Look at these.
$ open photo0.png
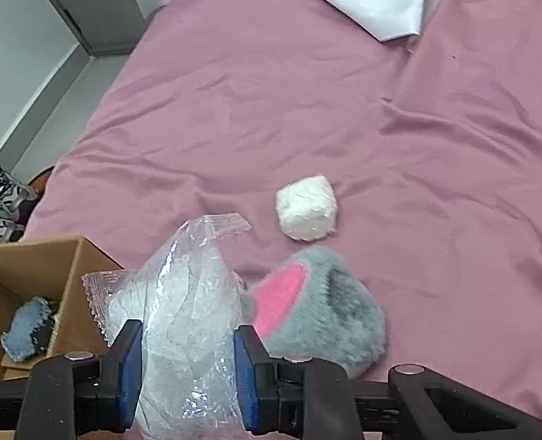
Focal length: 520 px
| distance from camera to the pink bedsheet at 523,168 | 35.0 cm |
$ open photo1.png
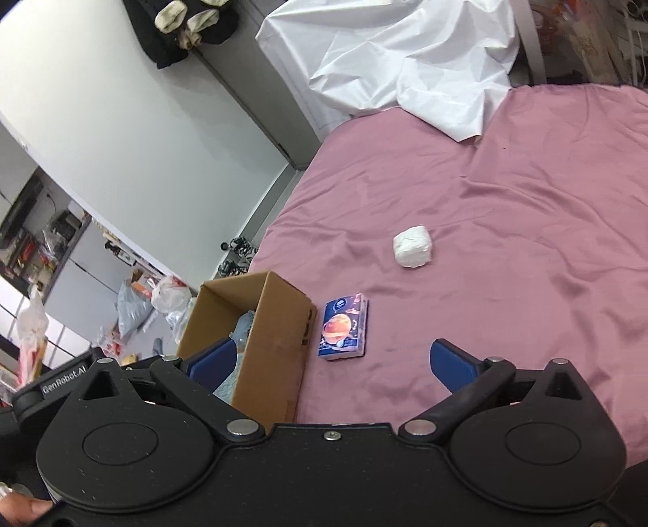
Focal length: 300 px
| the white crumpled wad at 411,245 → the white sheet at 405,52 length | 56.3 cm |
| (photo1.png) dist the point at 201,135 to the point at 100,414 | 154.2 cm |
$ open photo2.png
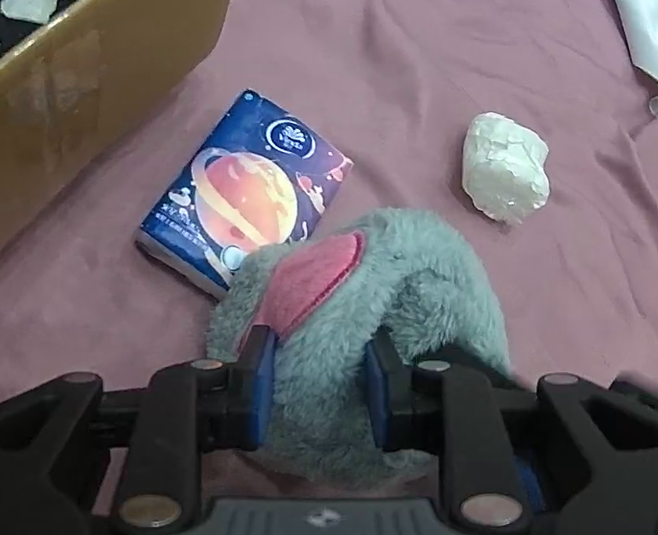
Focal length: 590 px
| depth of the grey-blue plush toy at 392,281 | 14.5 cm |
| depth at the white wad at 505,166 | 23.7 cm |
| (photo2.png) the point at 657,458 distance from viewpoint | 6.7 cm |
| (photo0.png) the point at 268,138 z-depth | 46.7 cm |
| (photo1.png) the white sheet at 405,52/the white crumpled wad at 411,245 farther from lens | the white sheet |
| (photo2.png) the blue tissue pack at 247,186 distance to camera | 19.6 cm |
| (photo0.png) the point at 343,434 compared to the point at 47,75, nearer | the point at 343,434 |
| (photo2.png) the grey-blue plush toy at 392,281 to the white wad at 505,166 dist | 11.8 cm |
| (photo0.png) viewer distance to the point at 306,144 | 44.4 cm |
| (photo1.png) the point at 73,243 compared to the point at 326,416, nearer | the point at 326,416 |
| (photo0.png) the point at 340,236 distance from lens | 37.7 cm |
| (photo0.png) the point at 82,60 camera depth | 164.2 cm |
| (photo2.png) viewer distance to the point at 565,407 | 8.7 cm |
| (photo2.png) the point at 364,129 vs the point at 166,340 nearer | the point at 166,340 |
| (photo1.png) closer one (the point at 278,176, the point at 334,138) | the point at 334,138 |
